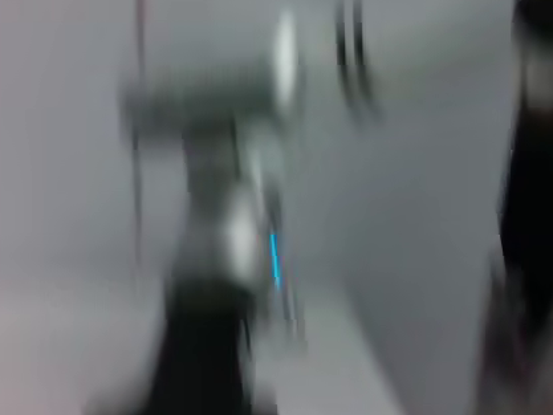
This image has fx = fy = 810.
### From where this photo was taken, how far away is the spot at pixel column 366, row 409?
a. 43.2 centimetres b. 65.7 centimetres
b.

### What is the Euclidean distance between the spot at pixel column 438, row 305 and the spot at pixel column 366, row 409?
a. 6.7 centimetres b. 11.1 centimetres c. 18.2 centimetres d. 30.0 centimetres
d.

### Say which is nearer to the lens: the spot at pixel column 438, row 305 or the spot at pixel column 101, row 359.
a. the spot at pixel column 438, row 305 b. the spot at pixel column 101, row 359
b.

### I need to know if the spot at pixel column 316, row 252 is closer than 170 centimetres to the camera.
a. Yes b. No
a.

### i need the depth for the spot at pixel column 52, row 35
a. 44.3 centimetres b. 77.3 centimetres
b.

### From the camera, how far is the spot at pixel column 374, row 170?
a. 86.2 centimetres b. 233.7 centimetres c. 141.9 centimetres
a.

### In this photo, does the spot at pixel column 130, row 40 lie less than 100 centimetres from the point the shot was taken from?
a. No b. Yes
b.

